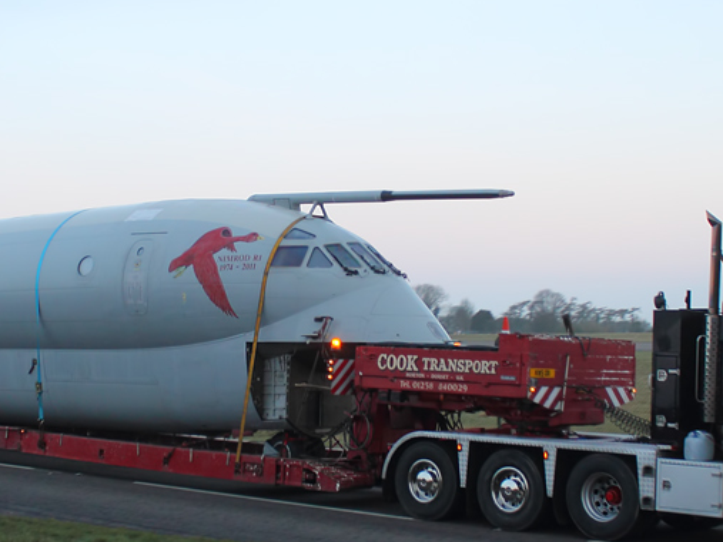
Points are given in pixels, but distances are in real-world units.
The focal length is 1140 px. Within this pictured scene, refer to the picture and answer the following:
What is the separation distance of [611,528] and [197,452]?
6.03 metres

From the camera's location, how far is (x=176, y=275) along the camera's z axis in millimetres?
16426

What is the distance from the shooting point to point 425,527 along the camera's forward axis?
1366 cm

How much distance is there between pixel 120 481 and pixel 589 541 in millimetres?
7623

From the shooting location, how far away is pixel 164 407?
55.1 ft

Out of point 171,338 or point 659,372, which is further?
point 171,338

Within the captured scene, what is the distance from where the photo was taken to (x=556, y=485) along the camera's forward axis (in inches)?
525

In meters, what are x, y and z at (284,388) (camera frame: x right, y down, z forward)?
(-1.09, 1.66, 16.02)

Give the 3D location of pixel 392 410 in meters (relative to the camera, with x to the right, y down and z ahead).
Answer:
(0.41, 1.84, 15.07)

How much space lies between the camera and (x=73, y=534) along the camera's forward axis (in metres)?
11.9

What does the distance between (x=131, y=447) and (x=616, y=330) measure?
26.5 ft

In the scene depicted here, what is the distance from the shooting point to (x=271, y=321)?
15699 millimetres

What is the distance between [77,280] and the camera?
57.2ft

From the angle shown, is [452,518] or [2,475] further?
[2,475]

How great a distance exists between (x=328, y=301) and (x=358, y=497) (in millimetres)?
3042

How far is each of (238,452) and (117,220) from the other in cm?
457

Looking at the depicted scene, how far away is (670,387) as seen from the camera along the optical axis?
42.7ft

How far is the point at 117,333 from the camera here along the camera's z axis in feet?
55.8

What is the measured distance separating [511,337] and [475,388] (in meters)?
0.78

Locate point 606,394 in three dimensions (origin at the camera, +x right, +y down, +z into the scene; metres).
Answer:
(3.06, 1.55, 14.44)
